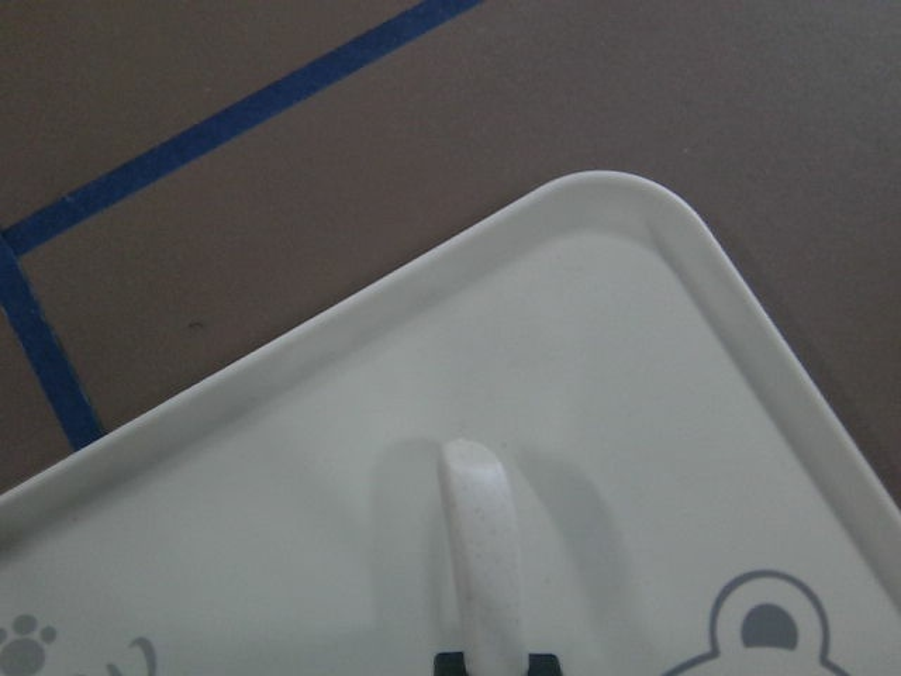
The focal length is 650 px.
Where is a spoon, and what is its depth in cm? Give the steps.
Location: (480, 556)
Edge pixels: (453, 564), (520, 554)
Apparent span = √((520 − 453)² + (564 − 554)²) = 68 px
Real span ≈ 1.6 cm
Depth = focal length × real span / apparent span = 650 × 1.6 / 68 = 15.3 cm
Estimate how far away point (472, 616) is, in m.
0.156
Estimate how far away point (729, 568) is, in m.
0.181
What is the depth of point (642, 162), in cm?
20.3
